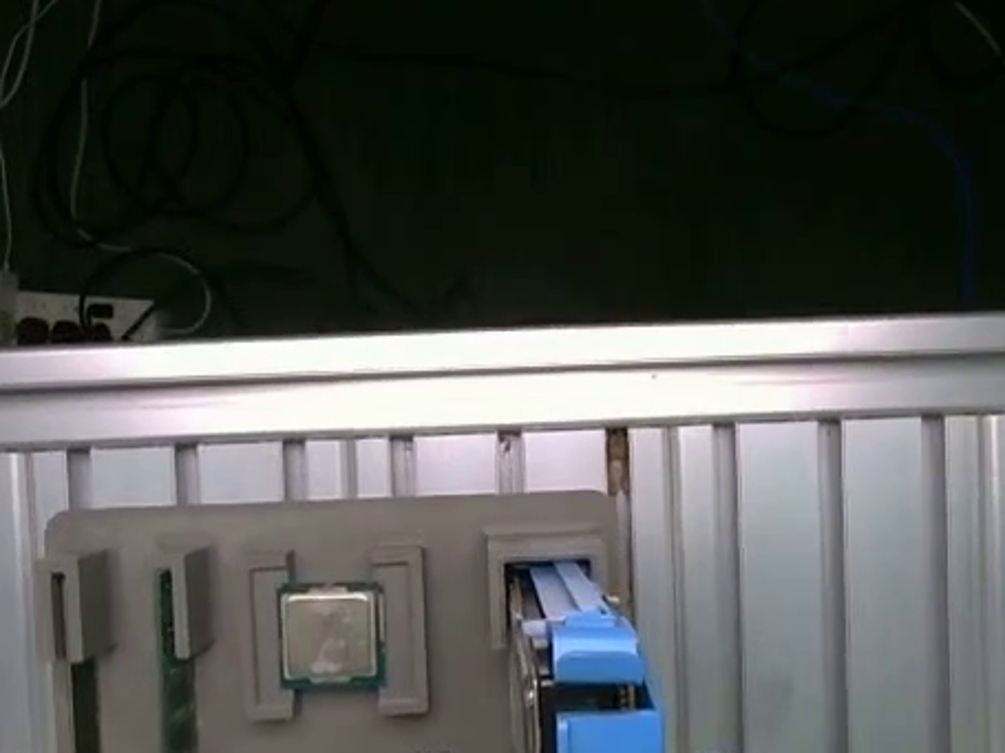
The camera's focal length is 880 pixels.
The span of the processor chip at [330, 637] from edge to edge is 0.04 m.
A straight line from the power strip at [54, 310] to the processor chip at [330, 637] would be 1.00 m long.
Looking at the power strip at [54, 310] and the processor chip at [330, 637], the one further back is the power strip.
From the viewpoint of this photo, the grey holder tray at [456, 553] is 0.31 m away.
